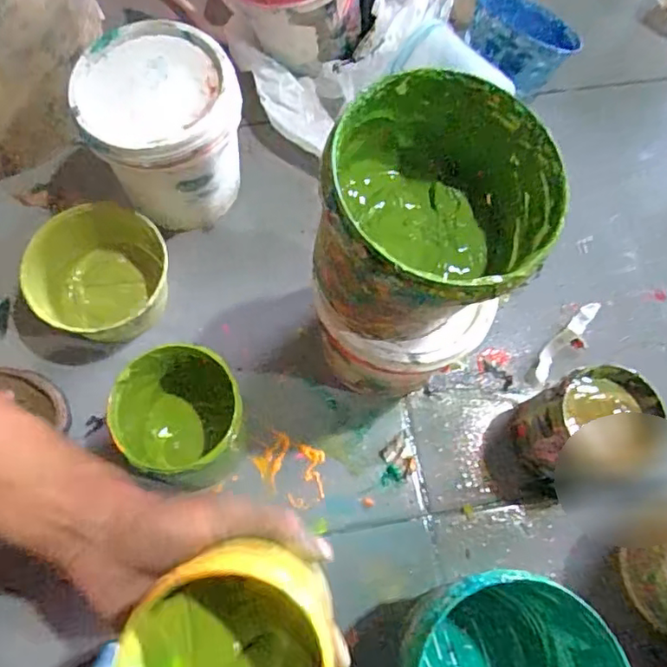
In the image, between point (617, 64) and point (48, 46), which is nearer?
point (48, 46)

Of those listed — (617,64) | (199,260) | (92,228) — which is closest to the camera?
(92,228)

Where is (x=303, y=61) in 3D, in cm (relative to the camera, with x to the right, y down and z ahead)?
(-3.0, -27.2, 59.8)

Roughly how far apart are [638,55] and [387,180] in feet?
1.522

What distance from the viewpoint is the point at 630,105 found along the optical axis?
2.084 ft

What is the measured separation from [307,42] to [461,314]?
0.329 m

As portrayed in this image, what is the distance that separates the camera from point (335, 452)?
495 millimetres

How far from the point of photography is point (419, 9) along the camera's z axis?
54.8cm

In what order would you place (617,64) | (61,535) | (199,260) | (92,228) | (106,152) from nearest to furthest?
(61,535) < (106,152) < (92,228) < (199,260) < (617,64)

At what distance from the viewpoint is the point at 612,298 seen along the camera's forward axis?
1.818 ft

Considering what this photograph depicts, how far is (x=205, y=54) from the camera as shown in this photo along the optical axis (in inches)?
18.45

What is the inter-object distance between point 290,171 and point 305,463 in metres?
0.280

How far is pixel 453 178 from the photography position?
36.6 centimetres

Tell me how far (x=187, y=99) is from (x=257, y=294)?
17.0cm

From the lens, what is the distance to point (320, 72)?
587 millimetres

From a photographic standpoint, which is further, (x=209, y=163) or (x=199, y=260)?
(x=199, y=260)

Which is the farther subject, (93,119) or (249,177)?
(249,177)

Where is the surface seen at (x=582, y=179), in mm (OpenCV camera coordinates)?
(245, -151, 589)

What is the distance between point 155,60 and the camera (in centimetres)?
46.4

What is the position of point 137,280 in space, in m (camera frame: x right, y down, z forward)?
(-0.179, -0.049, 0.546)

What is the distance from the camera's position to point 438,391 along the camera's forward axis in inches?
20.33

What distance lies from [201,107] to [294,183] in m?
0.137

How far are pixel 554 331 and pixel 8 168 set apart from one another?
1.705 feet
